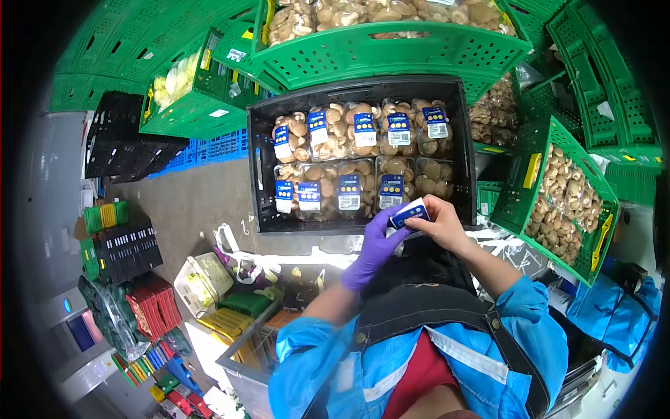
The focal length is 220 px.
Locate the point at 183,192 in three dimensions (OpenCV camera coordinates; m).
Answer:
(-1.465, -0.285, 1.545)

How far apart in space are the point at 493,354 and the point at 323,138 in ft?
1.900

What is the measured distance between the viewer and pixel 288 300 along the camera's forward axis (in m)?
1.424

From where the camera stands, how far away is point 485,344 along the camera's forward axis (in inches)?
7.43

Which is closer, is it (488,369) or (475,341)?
(488,369)

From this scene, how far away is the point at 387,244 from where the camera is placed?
0.357 meters

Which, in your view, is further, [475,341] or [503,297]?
[503,297]

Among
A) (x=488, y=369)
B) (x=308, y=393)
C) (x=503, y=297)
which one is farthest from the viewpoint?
(x=503, y=297)

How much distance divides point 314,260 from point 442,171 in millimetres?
1012

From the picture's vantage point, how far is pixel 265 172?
599 mm

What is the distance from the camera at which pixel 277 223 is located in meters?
0.636

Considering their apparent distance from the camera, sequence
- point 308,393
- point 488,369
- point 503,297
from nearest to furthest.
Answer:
point 488,369 < point 308,393 < point 503,297

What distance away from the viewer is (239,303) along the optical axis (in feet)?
4.437

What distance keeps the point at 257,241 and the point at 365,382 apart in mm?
1394

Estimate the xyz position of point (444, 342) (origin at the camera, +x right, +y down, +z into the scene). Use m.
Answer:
(0.106, 0.126, 0.185)

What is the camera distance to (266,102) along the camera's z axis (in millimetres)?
482

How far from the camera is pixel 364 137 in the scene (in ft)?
1.801

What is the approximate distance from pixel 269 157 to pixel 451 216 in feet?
1.764

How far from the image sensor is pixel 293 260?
139.1cm

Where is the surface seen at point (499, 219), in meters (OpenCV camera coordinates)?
(0.488, -0.012, 0.551)

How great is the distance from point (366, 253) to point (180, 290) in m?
2.061

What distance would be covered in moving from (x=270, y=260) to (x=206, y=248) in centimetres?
67.7

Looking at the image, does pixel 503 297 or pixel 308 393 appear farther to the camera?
pixel 503 297
